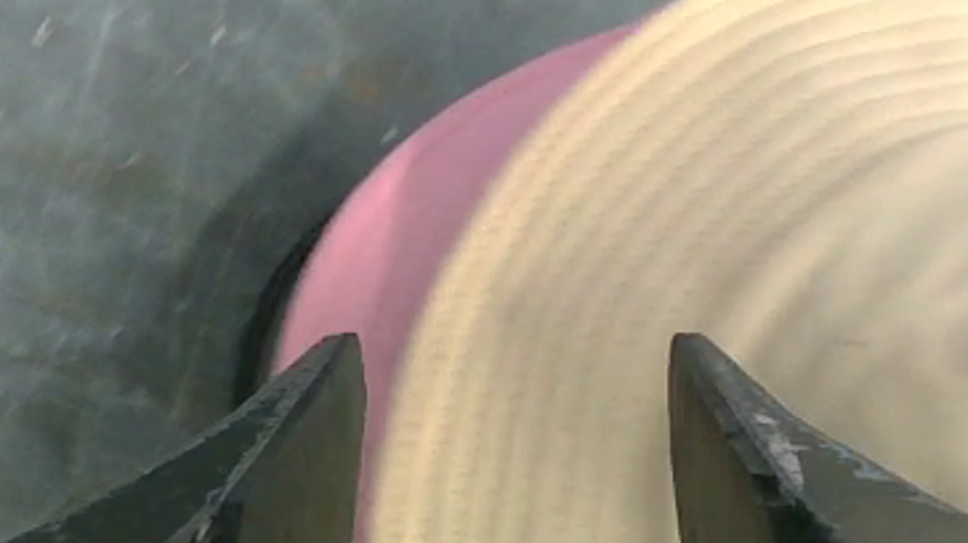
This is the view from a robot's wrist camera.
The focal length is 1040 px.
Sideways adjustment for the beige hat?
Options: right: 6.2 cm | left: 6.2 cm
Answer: right: 6.2 cm
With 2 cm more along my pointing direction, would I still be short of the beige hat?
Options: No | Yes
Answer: Yes
